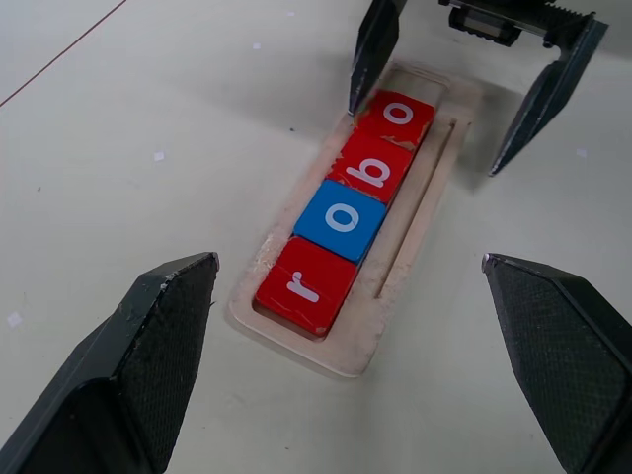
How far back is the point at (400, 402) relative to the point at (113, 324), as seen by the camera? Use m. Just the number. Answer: 0.078
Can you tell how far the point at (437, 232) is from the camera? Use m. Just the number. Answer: 0.175
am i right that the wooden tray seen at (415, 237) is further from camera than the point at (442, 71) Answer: No
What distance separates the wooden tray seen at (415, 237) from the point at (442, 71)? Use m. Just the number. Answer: 0.108
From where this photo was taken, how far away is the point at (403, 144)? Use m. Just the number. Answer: 0.186
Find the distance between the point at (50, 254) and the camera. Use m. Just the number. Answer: 0.171
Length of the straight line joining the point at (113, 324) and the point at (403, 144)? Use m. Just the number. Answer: 0.155
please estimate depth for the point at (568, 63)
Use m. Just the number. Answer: 0.158
